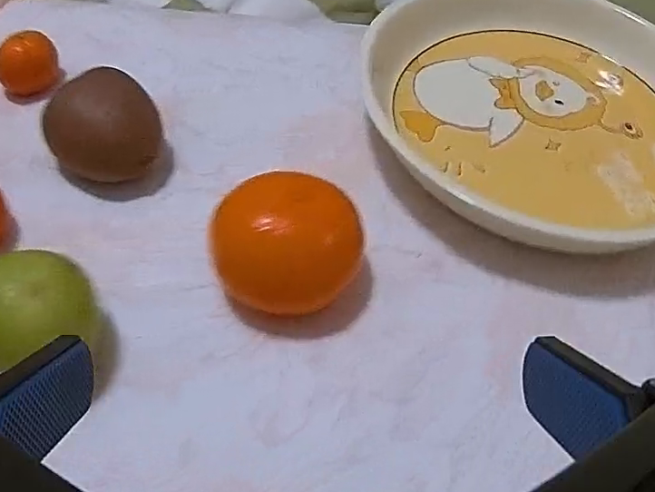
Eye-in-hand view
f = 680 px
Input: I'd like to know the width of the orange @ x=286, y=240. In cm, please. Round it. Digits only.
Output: 6
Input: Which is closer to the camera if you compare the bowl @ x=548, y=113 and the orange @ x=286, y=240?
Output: orange
